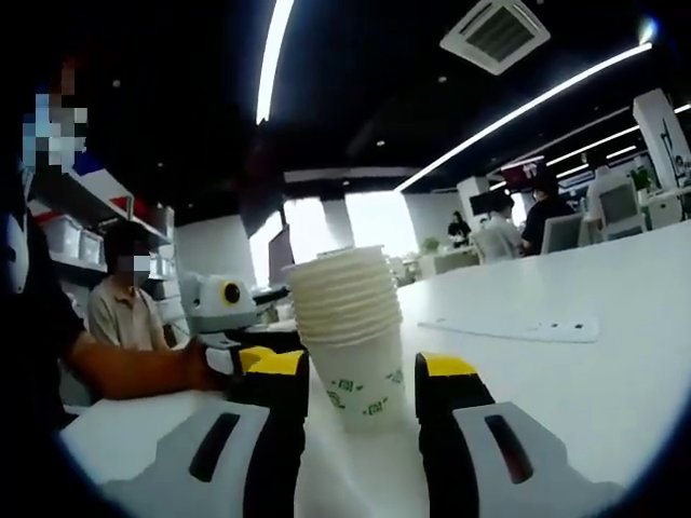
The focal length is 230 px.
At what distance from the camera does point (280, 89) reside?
1.924 m

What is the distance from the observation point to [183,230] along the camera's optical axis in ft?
13.141

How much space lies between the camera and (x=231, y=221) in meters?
4.482

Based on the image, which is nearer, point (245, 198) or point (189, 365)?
point (189, 365)

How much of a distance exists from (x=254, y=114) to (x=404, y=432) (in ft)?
9.807

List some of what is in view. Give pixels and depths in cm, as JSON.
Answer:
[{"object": "power strip", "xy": [518, 327], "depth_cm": 22.9}]

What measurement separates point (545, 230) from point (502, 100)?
2811 millimetres

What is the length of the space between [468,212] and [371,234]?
332.7 centimetres

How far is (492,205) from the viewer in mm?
1965

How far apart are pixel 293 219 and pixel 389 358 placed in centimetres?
513.4

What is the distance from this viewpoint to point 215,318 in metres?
0.205

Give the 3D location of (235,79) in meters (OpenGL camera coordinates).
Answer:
(-1.214, 1.698, -1.531)

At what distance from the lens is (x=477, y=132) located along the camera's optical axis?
10.965 ft

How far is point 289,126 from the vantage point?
2.649 meters

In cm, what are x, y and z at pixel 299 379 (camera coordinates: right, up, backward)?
(-2.5, -5.4, -8.4)

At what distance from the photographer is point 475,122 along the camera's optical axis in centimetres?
316.5

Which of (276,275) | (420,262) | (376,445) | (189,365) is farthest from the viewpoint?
(420,262)

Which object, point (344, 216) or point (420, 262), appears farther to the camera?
point (344, 216)
